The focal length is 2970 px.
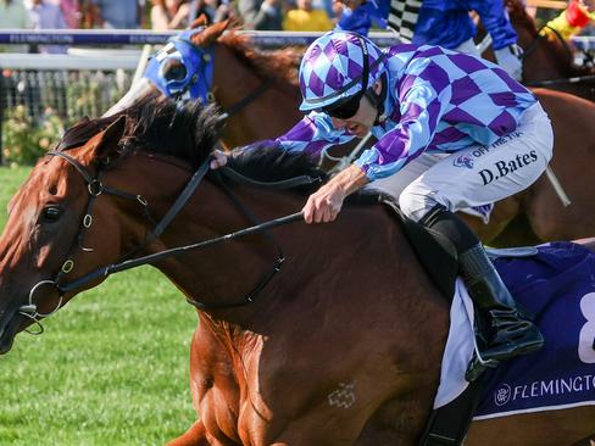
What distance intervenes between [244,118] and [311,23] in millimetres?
13815

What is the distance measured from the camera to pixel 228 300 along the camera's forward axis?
868cm

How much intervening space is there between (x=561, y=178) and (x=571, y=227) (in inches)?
10.7

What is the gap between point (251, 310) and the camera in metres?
8.66

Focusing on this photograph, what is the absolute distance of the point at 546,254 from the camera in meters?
9.56

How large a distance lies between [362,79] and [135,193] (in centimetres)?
91

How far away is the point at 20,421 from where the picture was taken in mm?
12970

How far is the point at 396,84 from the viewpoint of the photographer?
925cm

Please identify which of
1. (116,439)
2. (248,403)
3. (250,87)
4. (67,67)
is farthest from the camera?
(67,67)

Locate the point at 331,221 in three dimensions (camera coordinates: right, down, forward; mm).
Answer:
(99, -5, 8750)

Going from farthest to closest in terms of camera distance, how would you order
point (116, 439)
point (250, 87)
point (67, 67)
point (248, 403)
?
1. point (67, 67)
2. point (250, 87)
3. point (116, 439)
4. point (248, 403)

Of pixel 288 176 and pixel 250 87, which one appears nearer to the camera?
pixel 288 176

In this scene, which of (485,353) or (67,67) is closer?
(485,353)

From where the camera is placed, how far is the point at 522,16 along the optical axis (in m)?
18.5

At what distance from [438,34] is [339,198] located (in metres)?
7.73

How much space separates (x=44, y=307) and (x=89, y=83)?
19028 mm

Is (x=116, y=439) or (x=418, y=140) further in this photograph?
(x=116, y=439)

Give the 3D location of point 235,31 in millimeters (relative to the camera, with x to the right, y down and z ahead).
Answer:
(-355, -1108, 17159)

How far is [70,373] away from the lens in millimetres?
14602

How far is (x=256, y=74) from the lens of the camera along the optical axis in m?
16.8

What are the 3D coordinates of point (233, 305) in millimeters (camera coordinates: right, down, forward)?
(-186, 240, 8666)

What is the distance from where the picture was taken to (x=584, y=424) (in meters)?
9.35

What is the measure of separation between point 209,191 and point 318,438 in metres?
0.80
